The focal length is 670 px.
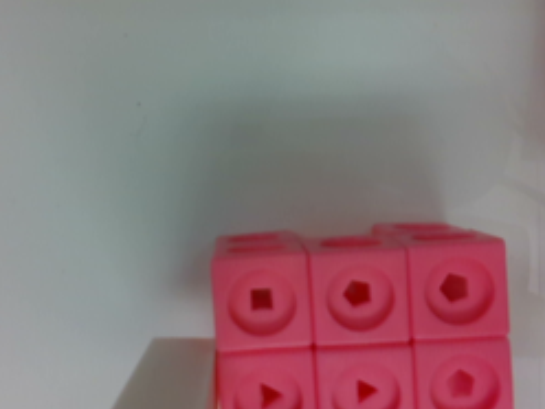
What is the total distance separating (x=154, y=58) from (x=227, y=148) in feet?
0.095

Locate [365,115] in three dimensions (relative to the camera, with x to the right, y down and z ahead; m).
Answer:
(0.024, -0.023, 0.170)

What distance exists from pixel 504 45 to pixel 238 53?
67 millimetres

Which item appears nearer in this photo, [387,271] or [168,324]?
[387,271]

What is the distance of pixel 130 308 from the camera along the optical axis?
0.560 ft

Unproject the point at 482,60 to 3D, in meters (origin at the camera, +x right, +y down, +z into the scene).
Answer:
(0.053, -0.036, 0.171)

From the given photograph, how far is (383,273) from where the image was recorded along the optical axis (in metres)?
0.136

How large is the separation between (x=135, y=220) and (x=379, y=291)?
6.6 cm

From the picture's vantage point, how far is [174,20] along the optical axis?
0.166 metres

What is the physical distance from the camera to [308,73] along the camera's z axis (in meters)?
0.169

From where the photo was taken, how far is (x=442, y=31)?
0.557 feet

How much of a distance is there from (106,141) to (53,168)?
1.5 centimetres

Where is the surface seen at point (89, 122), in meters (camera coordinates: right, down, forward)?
(-0.046, -0.021, 0.167)

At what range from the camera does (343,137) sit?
170 millimetres

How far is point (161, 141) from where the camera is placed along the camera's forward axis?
168 millimetres

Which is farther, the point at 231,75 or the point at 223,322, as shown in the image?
the point at 231,75

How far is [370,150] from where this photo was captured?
0.561ft

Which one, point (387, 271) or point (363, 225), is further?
point (363, 225)

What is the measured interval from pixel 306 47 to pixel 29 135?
0.238 feet

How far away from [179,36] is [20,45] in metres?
0.039

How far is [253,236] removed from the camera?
16.5 cm
